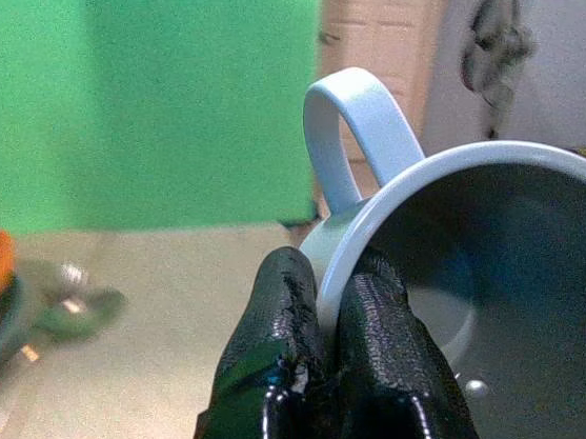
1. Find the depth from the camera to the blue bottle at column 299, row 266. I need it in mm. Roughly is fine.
I don't see any blue bottle in this image.
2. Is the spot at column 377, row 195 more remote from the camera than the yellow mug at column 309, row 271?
This image doesn't seem to have a yellow mug in it.
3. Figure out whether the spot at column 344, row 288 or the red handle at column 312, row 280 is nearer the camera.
The camera can't see the red handle from here.
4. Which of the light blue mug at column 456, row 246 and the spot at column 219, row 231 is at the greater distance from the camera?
The spot at column 219, row 231
